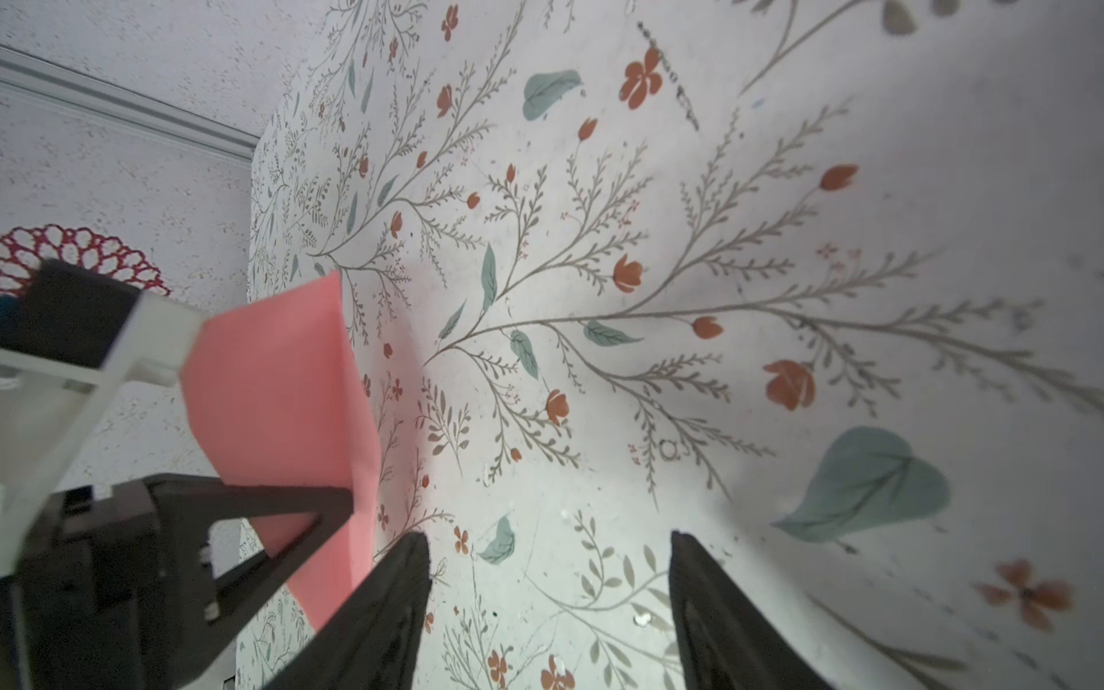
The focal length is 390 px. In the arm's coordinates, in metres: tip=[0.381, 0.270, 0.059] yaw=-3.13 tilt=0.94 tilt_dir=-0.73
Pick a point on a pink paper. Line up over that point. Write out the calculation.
Pink paper: pixel (281, 422)
Where the gripper would land: (634, 514)
Error right in the picture: about -0.148 m
Error up in the picture: about 0.022 m
Picture right, in the arm's axes = (cos(yaw), sin(yaw)) = (cos(-3.13), sin(-3.13)) = (-1.000, -0.012)
Picture up, in the arm's axes = (-sin(yaw), cos(yaw)) = (0.012, -1.000)
Move = error right * picture right + error up * picture up = -0.148 * (-1.000, -0.012) + 0.022 * (0.012, -1.000) = (0.148, -0.020) m
New position = tip + move = (0.381, 0.270) + (0.148, -0.020) = (0.529, 0.250) m
Distance to move = sqrt(0.148^2 + (-0.020)^2) = 0.149 m
Lined up before moving (within 0.02 m)? 0.149 >= 0.02, so no
